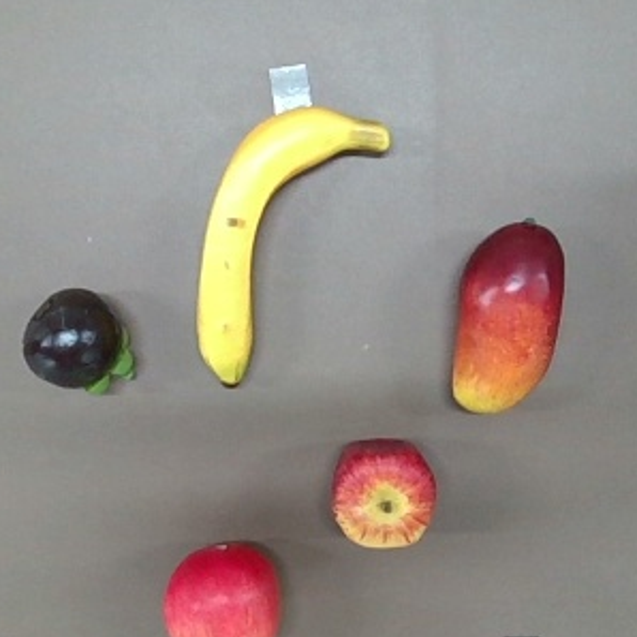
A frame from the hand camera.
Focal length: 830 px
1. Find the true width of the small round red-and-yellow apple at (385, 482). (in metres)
0.062 metres
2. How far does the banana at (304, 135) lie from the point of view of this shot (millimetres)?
505 millimetres
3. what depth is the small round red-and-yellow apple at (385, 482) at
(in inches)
19.7 inches
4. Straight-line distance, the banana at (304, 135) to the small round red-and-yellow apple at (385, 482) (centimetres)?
21.6 centimetres
